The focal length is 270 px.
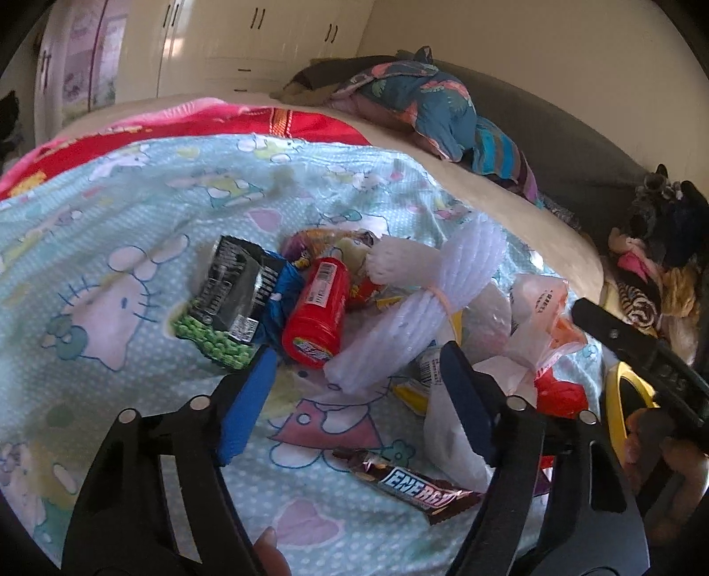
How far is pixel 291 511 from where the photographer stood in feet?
0.291

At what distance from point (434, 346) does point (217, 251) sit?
15.0 centimetres

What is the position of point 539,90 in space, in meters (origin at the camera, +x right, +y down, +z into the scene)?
(1.256, -1.301, 1.177)

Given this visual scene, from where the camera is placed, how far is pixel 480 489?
9.5 cm

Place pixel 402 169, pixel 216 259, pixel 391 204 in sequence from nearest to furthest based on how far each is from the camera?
pixel 216 259, pixel 391 204, pixel 402 169

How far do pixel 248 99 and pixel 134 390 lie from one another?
148.7 cm

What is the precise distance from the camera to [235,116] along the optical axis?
0.541 meters

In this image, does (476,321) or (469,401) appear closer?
(469,401)

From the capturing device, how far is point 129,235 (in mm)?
179

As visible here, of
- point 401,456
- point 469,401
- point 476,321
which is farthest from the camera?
point 476,321

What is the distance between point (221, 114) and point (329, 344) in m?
0.682

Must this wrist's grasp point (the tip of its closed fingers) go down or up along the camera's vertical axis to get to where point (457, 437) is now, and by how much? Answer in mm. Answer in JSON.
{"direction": "down", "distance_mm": 37}

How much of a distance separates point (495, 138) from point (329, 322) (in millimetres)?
1194

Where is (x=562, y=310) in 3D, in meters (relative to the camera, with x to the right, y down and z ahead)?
(0.147, 0.020, 0.152)

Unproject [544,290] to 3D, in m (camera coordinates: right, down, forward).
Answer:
(0.141, 0.006, 0.167)

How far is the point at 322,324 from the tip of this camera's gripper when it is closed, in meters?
0.027

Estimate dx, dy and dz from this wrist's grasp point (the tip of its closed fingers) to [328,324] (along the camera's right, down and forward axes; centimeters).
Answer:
(-1.4, -1.1, 2.0)

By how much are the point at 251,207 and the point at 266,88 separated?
2.660 meters

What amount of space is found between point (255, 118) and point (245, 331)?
564 mm

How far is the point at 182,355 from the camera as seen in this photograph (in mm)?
138

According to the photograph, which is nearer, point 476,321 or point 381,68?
point 476,321

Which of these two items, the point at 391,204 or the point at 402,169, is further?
the point at 402,169

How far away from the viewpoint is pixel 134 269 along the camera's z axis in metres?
0.148

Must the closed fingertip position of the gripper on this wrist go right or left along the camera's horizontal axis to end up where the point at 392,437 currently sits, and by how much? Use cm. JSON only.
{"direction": "right", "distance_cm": 2.2}

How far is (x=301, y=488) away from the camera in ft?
0.332

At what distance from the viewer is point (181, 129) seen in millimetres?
424

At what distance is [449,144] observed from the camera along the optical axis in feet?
2.955
